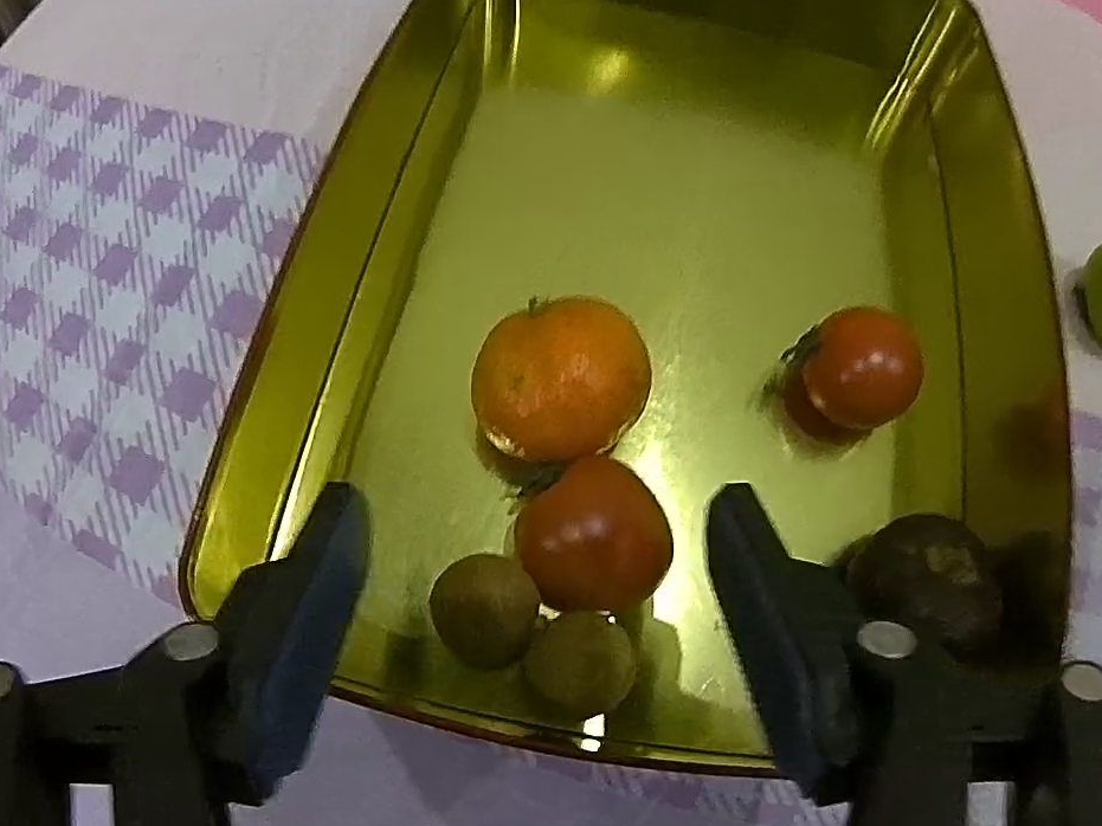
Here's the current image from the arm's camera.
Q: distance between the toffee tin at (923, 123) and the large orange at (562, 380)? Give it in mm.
182
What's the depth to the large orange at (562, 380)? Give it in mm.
150
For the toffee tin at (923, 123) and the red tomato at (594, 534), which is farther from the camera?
toffee tin
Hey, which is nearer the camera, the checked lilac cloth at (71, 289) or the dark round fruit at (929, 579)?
dark round fruit
